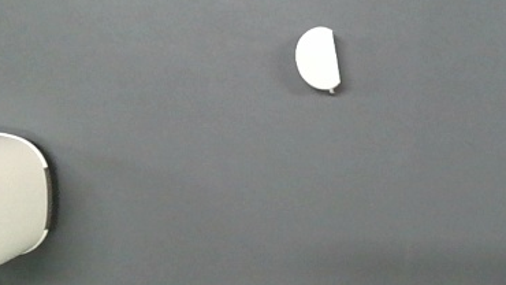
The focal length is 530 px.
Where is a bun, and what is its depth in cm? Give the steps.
Position in the image: (317, 59)
Edge pixels: (311, 27), (321, 91)
Span in the image = √((321 - 311)² + (91 - 27)²) = 65 px
True span ≈ 6.8 cm
Depth = focal length · true span / span in the image = 530 · 6.8 / 65 = 55.4 cm
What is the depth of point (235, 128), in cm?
58.6
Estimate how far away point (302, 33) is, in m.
0.570
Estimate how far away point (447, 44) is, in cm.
56.9
